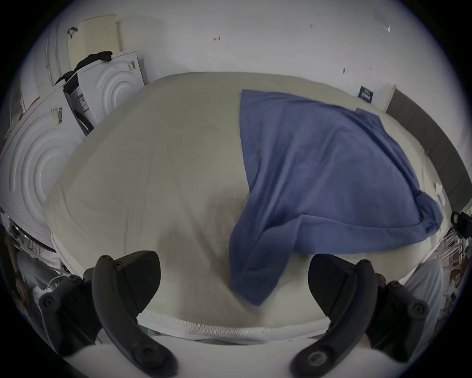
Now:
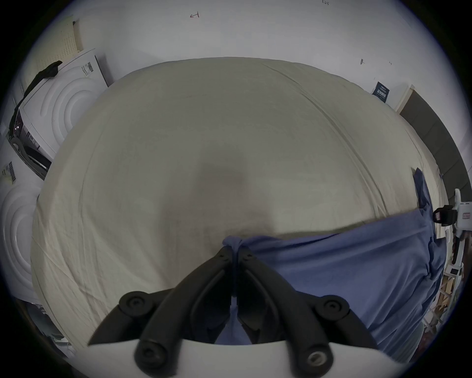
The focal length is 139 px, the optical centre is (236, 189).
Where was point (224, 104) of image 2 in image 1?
[245, 86]
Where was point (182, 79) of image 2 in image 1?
[215, 77]
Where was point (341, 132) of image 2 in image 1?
[310, 98]
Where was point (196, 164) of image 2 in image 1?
[236, 98]
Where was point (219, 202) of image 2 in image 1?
[248, 105]
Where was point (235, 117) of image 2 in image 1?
[252, 89]
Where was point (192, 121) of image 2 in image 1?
[230, 89]
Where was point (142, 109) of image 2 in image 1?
[195, 86]
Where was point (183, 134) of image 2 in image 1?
[227, 92]
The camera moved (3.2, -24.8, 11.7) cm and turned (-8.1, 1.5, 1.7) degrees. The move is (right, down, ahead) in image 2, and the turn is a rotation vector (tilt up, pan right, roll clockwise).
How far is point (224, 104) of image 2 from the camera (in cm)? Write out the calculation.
Same point in image 1: (245, 86)
Lens distortion: too large to triangulate
Estimated depth ≈ 21.6 cm
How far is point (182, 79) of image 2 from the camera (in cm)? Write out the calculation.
Same point in image 1: (215, 77)
Lens distortion: too large to triangulate
Estimated depth ≈ 29.1 cm
